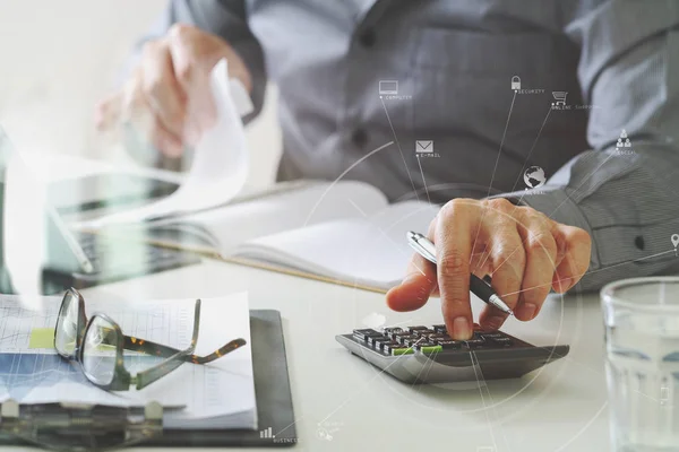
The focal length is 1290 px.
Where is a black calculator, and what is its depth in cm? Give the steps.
Pixel: (447, 354)
Edges: (336, 338), (567, 354)
Size in the image = √((567 - 336)² + (354 - 338)²) = 232 px
Physical size ≈ 17.6 cm
Depth = focal length × physical size / size in the image = 1290 × 17.6 / 232 = 97.9 cm
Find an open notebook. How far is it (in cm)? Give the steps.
Pixel: (309, 231)
Edges: (128, 233), (424, 231)
Size in the image = √((424 - 128)² + (233 - 231)²) = 296 px
Physical size ≈ 27.6 cm
Depth = focal length × physical size / size in the image = 1290 × 27.6 / 296 = 120.3 cm
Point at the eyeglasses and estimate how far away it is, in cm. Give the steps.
Pixel: (111, 345)
Edges: (54, 336), (242, 345)
Size in the image = √((242 - 54)² + (345 - 336)²) = 188 px
Physical size ≈ 14.6 cm
Depth = focal length × physical size / size in the image = 1290 × 14.6 / 188 = 100.2 cm
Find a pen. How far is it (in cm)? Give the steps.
Pixel: (474, 279)
Edges: (406, 234), (513, 314)
Size in the image = √((513 - 406)² + (314 - 234)²) = 134 px
Physical size ≈ 10.5 cm
Depth = focal length × physical size / size in the image = 1290 × 10.5 / 134 = 101.1 cm
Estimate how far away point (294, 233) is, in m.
1.226
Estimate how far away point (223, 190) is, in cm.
133.5
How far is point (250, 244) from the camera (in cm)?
126.3
